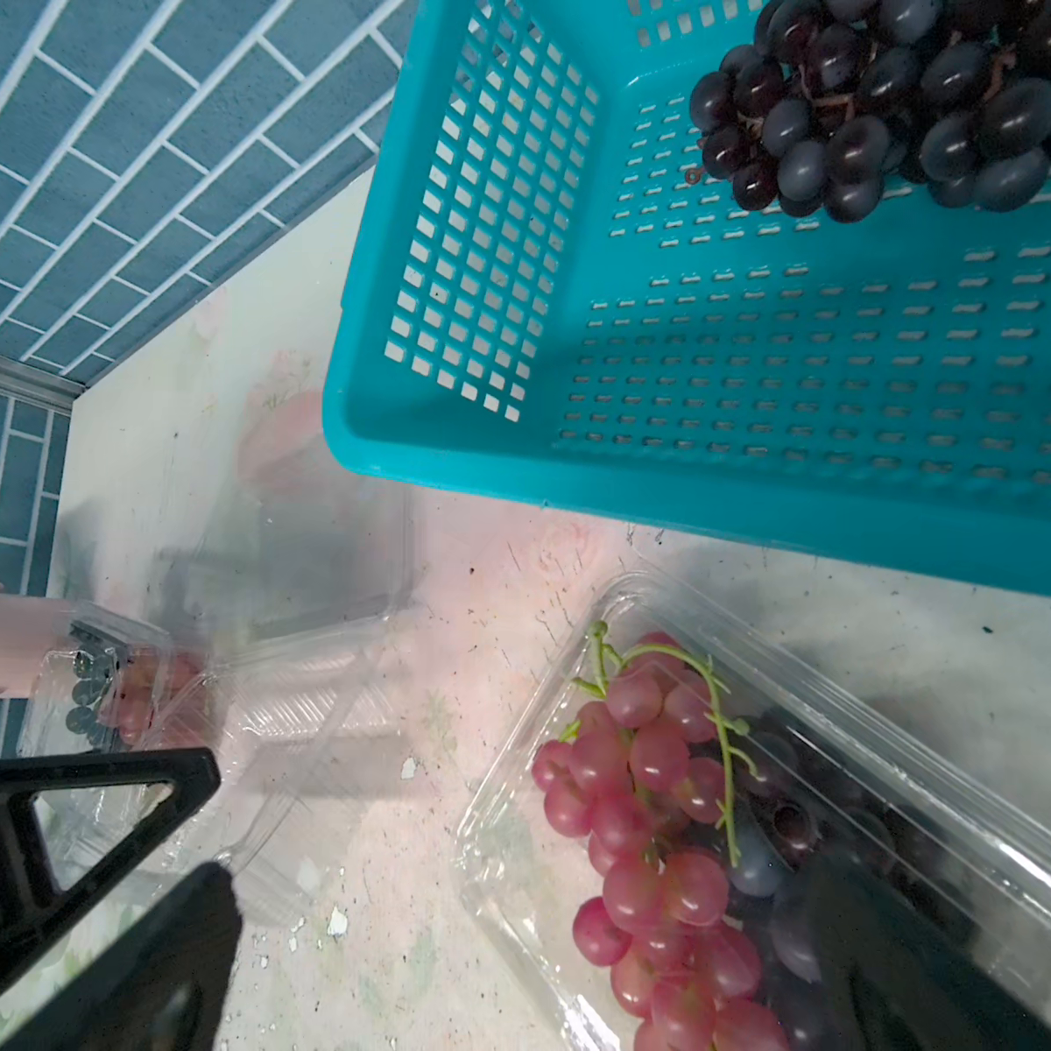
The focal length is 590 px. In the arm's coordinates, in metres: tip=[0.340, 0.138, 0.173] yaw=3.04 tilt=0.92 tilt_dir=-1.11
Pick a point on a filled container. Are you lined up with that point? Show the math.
Filled container: at (779, 824)
Going straight down, the gripper lands at: (699, 807)
Gap right in the picture ≈ 0.019 m
Gap up in the picture ≈ -0.003 m
Picture right, in the arm's axes = (cos(yaw), sin(yaw)) = (cos(3.04), sin(3.04)) = (-0.995, 0.101)
Picture up, in the arm's axes = (-sin(yaw), cos(yaw)) = (-0.101, -0.995)
Move = gap right × picture right + gap up × picture up = 0.019 × (-0.995, 0.101) + (-0.003) × (-0.101, -0.995) = (-0.019, 0.005) m
Target = tip + move = (0.340, 0.138) + (-0.019, 0.005) = (0.321, 0.143) m
Distance to move = √((-0.019)² + 0.005²) = 0.01965 m
Lined up (within 0.02 m)? 0.01965 < 0.02, so yes
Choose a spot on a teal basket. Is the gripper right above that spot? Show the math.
Teal basket: at (841, 410)
Going straight down, the gripper lands at: (699, 807)
Gap right in the picture ≈ 0.046 m
Gap up in the picture ≈ 0.131 m
Picture right, in the arm's axes = (cos(yaw), sin(yaw)) = (cos(3.04), sin(3.04)) = (-0.995, 0.101)
Picture up, in the arm's axes = (-sin(yaw), cos(yaw)) = (-0.101, -0.995)
Move = gap right × picture right + gap up × picture up = 0.046 × (-0.995, 0.101) + 0.131 × (-0.101, -0.995) = (-0.059, -0.126) m
Target = tip + move = (0.340, 0.138) + (-0.059, -0.126) = (0.281, 0.012) m
Distance to move = √((-0.059)² + (-0.126)²) = 0.139 m
Lined up (within 0.02 m)? 0.139 ≥ 0.02, so no
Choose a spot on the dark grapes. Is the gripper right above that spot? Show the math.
Dark grapes: at (978, 109)
Going straight down, the gripper lands at: (699, 807)
Gap right in the picture ≈ 0.098 m
Gap up in the picture ≈ 0.197 m
Picture right, in the arm's axes = (cos(yaw), sin(yaw)) = (cos(3.04), sin(3.04)) = (-0.995, 0.101)
Picture up, in the arm's axes = (-sin(yaw), cos(yaw)) = (-0.101, -0.995)
Move = gap right × picture right + gap up × picture up = 0.098 × (-0.995, 0.101) + 0.197 × (-0.101, -0.995) = (-0.117, -0.186) m
Target = tip + move = (0.340, 0.138) + (-0.117, -0.186) = (0.223, -0.048) m
Distance to move = √((-0.117)² + (-0.186)²) = 0.220 m
Lined up (within 0.02 m)? 0.220 ≥ 0.02, so no
